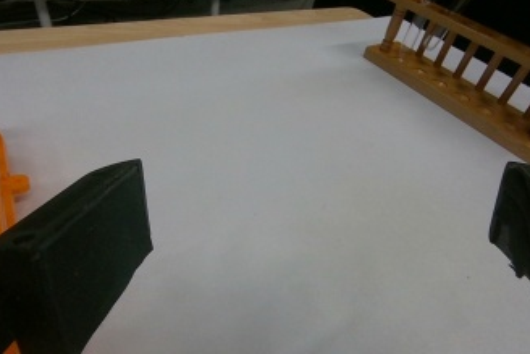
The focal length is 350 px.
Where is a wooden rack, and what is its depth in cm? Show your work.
Position in the image: (529, 138)
Edge pixels: (463, 120), (502, 36)
Size in the image = √((502 − 463)² + (120 − 36)²) = 93 px
Real size ≈ 8.9 cm
Depth = focal length × real size ÷ size in the image = 350 × 8.9 ÷ 93 = 33.5 cm
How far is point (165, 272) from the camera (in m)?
0.192
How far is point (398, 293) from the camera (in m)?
0.210
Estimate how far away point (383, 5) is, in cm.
127.2
